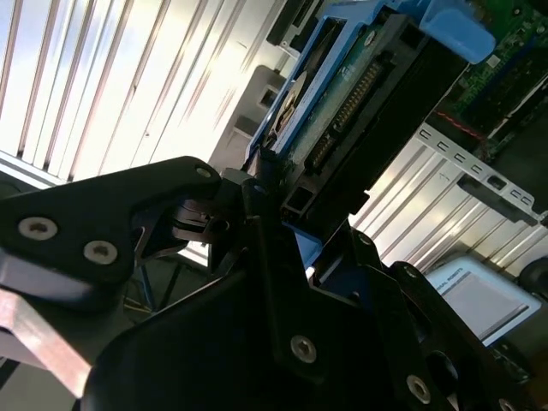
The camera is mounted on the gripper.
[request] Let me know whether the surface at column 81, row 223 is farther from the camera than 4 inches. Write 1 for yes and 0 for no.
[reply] 0
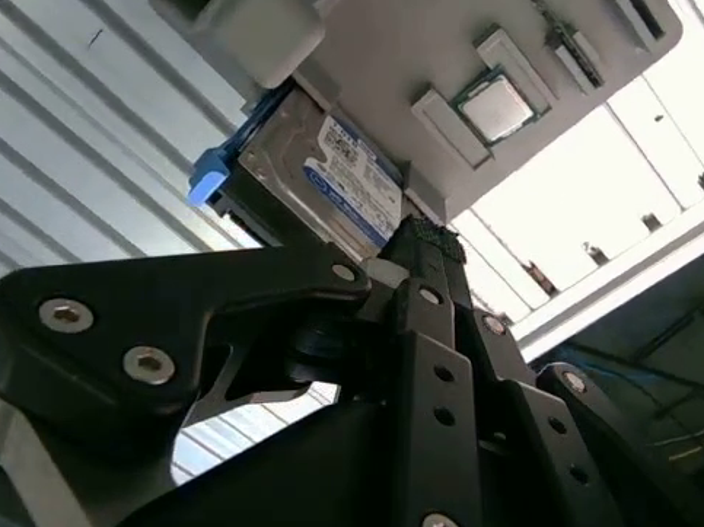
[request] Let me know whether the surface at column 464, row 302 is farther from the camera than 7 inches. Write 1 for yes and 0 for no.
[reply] 0
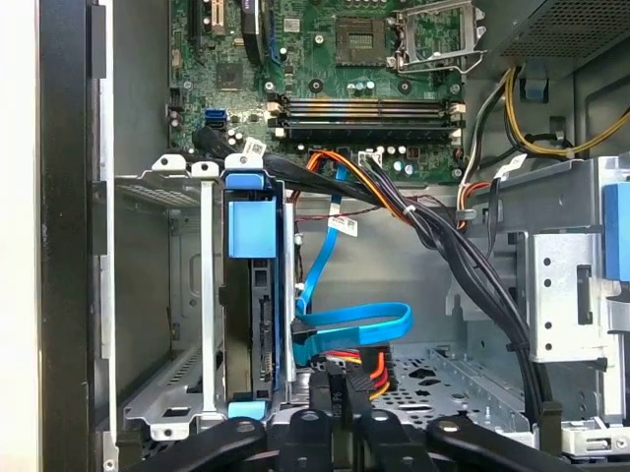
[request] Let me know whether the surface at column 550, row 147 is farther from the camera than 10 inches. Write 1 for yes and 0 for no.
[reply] 1
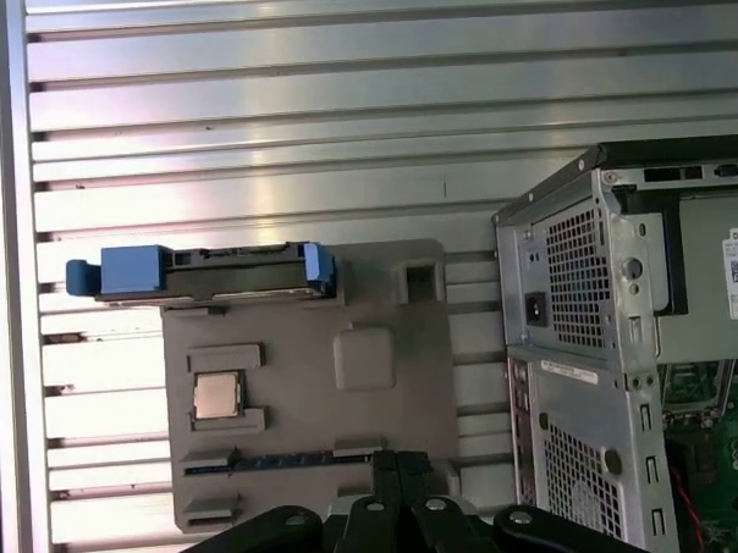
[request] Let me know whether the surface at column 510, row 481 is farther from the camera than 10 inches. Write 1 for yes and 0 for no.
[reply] 1
